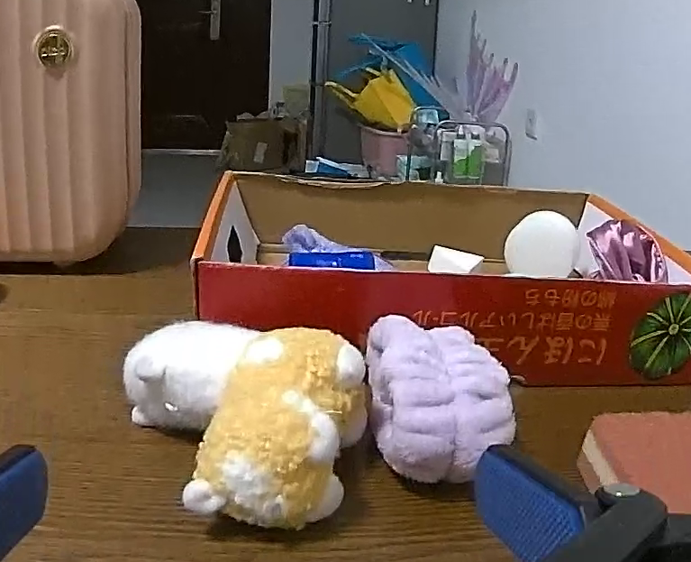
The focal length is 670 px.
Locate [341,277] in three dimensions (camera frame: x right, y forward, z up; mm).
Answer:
(-2, 361, 2)

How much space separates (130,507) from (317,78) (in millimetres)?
3022

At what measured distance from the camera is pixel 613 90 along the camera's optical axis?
1.461 m

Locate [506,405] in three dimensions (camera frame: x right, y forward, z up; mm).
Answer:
(72, 290, -54)

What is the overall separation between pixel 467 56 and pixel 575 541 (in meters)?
2.690

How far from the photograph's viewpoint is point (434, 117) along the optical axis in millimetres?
2391

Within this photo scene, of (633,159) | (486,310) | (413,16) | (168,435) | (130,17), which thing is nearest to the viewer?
(168,435)

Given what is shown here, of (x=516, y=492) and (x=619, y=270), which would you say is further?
(x=619, y=270)

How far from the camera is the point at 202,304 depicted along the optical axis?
0.361 meters

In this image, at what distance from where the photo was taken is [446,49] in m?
2.852

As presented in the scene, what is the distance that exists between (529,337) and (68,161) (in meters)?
0.352

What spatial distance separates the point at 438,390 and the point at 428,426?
1.7 cm

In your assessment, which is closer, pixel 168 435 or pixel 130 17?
pixel 168 435

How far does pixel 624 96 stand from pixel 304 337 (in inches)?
53.74

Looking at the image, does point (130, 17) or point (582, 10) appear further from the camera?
point (582, 10)

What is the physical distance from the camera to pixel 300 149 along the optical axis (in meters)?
4.218

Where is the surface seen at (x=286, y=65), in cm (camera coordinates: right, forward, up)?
(-40.3, 472.1, 156.4)

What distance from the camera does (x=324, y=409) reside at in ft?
0.933

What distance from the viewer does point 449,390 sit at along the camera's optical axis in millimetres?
293

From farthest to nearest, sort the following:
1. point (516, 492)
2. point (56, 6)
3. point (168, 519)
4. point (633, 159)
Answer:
point (633, 159), point (56, 6), point (168, 519), point (516, 492)

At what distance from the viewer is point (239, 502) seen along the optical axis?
0.817 ft

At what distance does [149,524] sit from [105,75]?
34.1 centimetres

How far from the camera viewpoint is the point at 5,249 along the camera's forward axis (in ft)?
1.612
